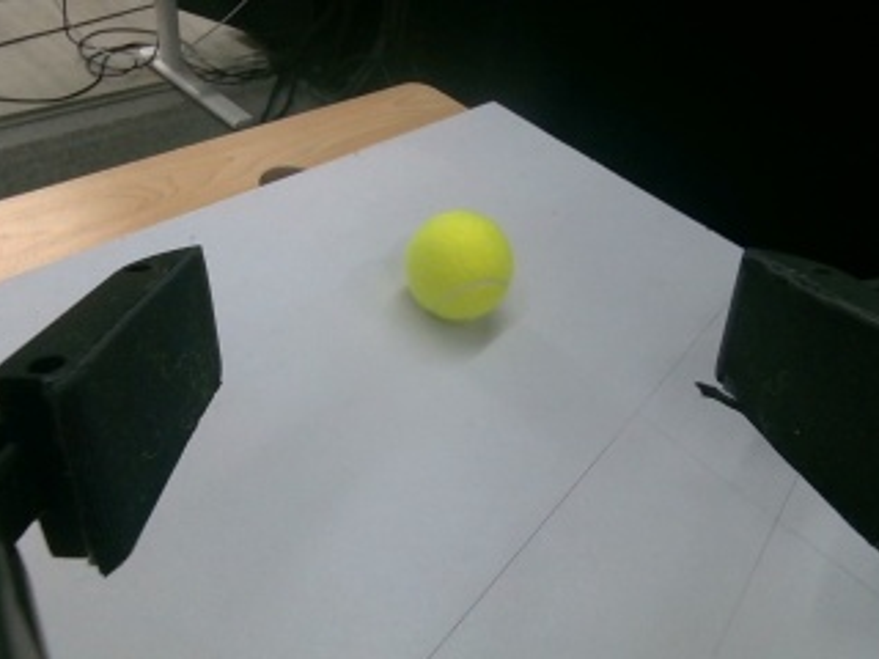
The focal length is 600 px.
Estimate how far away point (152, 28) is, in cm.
209.2
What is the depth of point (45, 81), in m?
1.729
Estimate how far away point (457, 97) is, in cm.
149.7
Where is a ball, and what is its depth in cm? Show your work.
Pixel: (462, 267)
Edges: (458, 210), (458, 322)
Span in pixels = 322 − 210 = 112 px
Physical span ≈ 6.7 cm
Distance = focal length × physical span ÷ span in pixels = 600 × 6.7 ÷ 112 = 35.9 cm
